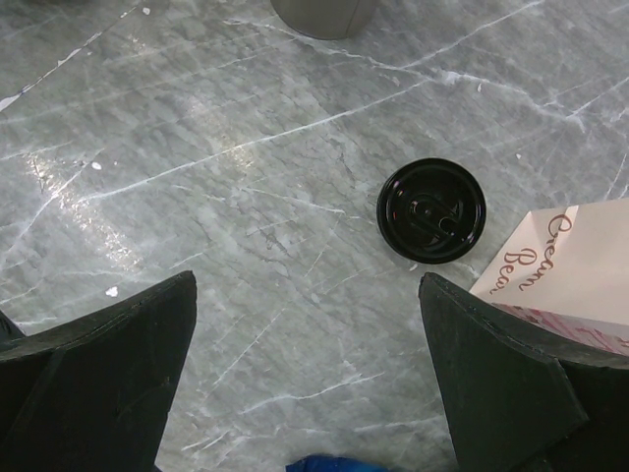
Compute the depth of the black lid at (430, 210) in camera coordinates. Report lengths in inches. ~13.5in
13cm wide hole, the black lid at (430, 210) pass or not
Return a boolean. true
